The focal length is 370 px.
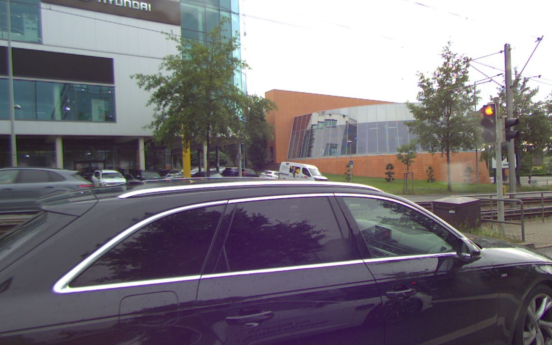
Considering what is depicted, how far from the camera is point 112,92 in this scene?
3226cm

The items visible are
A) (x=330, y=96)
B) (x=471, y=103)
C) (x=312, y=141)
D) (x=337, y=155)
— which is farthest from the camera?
(x=330, y=96)

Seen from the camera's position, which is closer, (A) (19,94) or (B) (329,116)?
(A) (19,94)

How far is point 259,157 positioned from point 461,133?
34.2 meters

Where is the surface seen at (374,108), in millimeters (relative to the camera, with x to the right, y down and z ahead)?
(14558, -9123, 53946)

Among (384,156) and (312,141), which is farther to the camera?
(312,141)

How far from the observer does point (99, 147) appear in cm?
4869

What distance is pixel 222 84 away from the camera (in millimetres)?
23607

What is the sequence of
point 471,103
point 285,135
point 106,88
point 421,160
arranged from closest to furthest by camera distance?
1. point 106,88
2. point 471,103
3. point 421,160
4. point 285,135

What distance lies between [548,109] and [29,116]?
189 ft

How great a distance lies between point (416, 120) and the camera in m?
34.8

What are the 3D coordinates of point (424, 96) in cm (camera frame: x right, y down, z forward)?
(1430, -703, 3471)

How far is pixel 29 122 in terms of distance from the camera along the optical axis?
29.7m

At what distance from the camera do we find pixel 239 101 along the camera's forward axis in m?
23.7

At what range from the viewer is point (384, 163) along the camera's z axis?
46.1 meters

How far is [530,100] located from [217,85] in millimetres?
37190

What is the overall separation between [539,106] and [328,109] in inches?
1110

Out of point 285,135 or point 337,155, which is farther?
point 285,135

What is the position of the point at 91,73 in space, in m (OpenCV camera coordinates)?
(-14.75, -7.63, 31.37)

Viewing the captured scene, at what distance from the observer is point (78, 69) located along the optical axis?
3101 cm

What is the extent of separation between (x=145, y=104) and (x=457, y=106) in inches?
1115

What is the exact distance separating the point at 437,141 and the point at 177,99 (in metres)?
26.6

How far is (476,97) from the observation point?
37.1m
